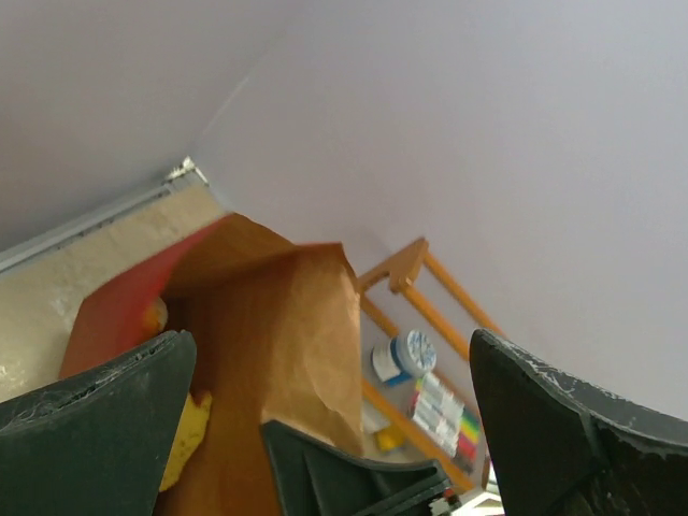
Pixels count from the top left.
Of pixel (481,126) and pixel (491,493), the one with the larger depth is pixel (481,126).
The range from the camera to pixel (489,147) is 23.5 inches.
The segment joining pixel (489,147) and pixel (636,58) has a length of 7.1 inches.
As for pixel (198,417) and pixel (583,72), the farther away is pixel (583,72).
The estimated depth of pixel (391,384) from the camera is 25.8 inches.
